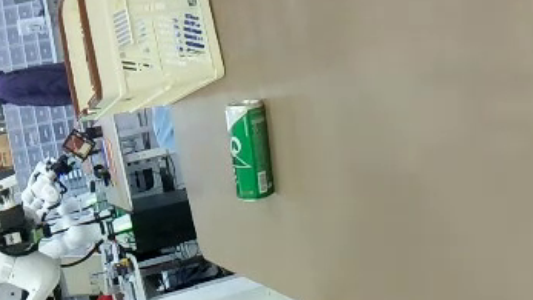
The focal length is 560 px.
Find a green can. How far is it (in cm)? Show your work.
Pixel: (248, 114)
Edges: (244, 102), (257, 198)
Apparent size = √((257 - 244)² + (198 - 102)²) = 97 px
Real size ≈ 12.9 cm
Depth = focal length · real size / apparent size = 560 · 12.9 / 97 = 74.5 cm
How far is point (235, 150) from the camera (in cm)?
74.0
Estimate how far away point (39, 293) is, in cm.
120.7
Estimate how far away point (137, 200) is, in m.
3.455
